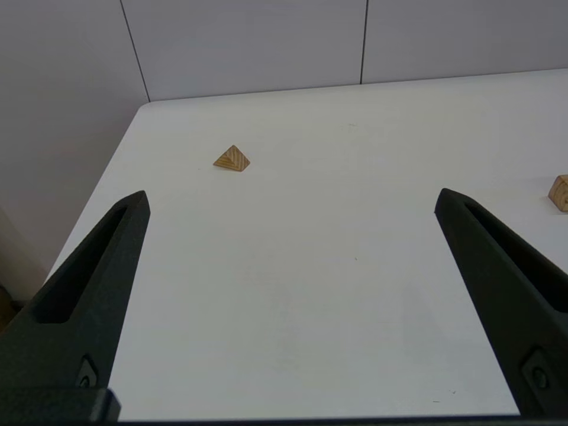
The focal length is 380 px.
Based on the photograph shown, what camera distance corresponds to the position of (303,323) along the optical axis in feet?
1.099

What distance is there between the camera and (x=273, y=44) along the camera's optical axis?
67.3 centimetres

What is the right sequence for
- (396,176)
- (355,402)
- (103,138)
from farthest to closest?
(103,138)
(396,176)
(355,402)

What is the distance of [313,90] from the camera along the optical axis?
0.714 metres

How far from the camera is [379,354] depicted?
0.311m

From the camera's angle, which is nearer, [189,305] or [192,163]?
[189,305]

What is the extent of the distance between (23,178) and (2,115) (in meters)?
0.154

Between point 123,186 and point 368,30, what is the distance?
0.485 m

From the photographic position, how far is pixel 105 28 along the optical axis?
0.639 metres

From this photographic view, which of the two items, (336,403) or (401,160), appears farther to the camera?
(401,160)

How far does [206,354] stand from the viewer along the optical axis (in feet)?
1.036

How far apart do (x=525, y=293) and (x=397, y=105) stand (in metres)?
0.620

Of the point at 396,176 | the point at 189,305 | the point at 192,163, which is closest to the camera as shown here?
the point at 189,305

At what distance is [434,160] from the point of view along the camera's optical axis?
521mm

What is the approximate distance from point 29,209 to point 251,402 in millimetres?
845

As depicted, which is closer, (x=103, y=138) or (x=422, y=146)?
(x=422, y=146)

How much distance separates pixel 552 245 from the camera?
0.394m

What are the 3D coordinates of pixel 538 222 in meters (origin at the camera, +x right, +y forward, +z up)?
(0.274, 0.419, -0.011)

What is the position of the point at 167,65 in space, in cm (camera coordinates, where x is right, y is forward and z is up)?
(-21.3, 68.6, 26.7)

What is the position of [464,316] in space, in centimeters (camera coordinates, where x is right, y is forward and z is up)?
(15.7, 33.5, -9.0)

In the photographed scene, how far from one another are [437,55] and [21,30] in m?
0.729

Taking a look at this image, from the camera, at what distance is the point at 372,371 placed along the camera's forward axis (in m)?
0.300

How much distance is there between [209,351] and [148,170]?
0.309 meters
